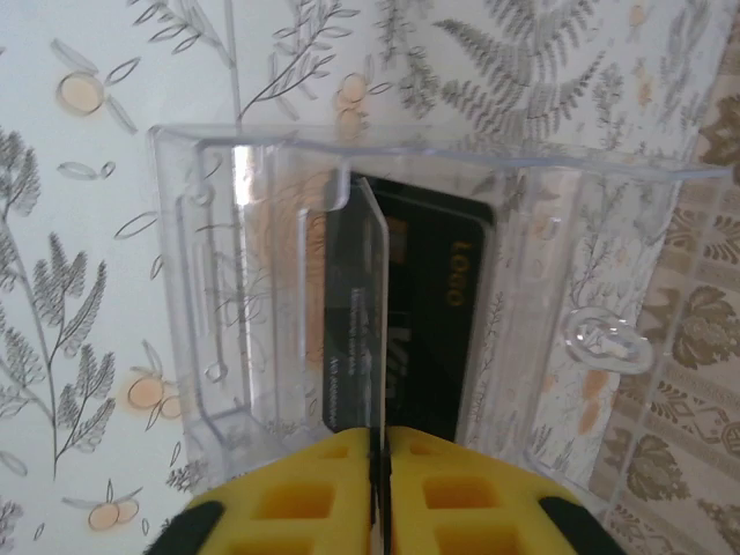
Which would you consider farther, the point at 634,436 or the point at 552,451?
the point at 634,436

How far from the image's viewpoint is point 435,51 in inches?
6.30

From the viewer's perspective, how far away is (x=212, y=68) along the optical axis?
0.404ft

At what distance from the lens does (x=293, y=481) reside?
0.230 ft

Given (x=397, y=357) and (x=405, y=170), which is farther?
(x=405, y=170)

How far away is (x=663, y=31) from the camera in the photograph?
23.0 cm

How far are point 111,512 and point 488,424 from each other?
19.6cm

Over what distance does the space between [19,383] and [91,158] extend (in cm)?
6.6

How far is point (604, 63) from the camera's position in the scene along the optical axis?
212 mm

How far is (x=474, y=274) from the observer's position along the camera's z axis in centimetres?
9.5

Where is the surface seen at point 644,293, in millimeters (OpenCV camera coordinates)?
(198, 12, 327)

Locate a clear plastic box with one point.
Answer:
(208, 289)

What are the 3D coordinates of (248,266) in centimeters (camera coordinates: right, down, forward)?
(-4.1, -0.4, 14.9)

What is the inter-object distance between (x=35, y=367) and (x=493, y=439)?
241 mm

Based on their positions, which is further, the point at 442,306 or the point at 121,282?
the point at 121,282

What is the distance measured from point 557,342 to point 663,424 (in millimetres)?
185

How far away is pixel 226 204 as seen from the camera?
13.8 cm

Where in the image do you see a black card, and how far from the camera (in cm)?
(445, 312), 10.3 cm

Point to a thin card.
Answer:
(361, 312)

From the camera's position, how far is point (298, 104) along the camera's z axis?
0.14 meters
